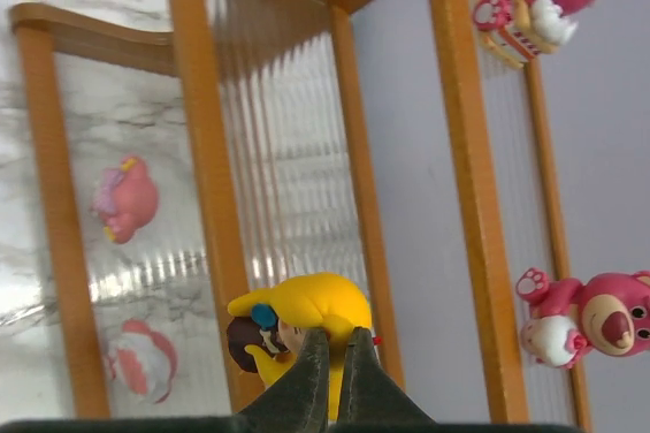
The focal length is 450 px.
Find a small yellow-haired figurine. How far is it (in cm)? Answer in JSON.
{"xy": [323, 299], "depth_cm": 14.9}
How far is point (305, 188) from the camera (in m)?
0.506
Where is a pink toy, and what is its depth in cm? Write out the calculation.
Pixel: (622, 316)
Edge pixels: (609, 355), (611, 273)
Span in pixels = √((611 − 609)² + (355 − 273)²) = 82 px
Real span ≈ 3.4 cm
Distance = focal length × real span / span in pixels = 450 × 3.4 / 82 = 18.7 cm
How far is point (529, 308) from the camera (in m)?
0.201
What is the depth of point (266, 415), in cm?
7.9
